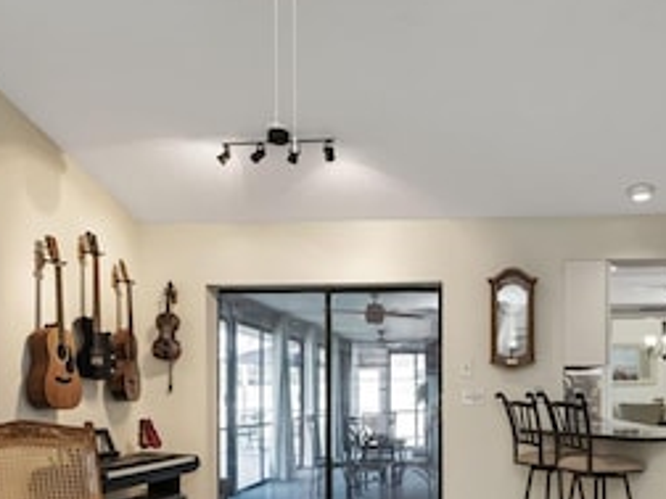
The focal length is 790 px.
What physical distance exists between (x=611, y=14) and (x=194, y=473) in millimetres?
4241

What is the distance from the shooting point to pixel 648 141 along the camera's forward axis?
462cm

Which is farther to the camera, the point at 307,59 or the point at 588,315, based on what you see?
the point at 588,315

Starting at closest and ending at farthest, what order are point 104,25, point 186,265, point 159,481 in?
point 104,25 < point 159,481 < point 186,265

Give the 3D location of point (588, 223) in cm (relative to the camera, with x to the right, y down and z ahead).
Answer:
(187, -19, 568)

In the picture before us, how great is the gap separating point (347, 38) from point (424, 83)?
1.74ft

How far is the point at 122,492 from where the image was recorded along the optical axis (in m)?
4.59

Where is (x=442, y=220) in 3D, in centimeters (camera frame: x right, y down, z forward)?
(82, -20, 583)

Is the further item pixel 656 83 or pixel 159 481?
pixel 159 481

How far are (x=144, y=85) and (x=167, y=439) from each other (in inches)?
109

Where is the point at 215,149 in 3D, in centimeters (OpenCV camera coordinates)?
(-70, -59, 512)

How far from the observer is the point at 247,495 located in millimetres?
6180

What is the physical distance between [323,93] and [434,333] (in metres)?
2.26

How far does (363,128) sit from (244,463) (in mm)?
2950

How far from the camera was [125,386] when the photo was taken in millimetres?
5386

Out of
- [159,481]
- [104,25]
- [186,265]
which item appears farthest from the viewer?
[186,265]

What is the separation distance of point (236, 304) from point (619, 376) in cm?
583

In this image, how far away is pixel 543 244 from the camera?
571 centimetres

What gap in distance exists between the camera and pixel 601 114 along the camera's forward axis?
439 centimetres

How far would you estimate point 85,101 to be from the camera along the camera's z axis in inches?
183

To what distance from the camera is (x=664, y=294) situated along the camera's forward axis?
884cm

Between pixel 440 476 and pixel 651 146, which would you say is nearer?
pixel 651 146

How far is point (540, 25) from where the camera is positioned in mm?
3721
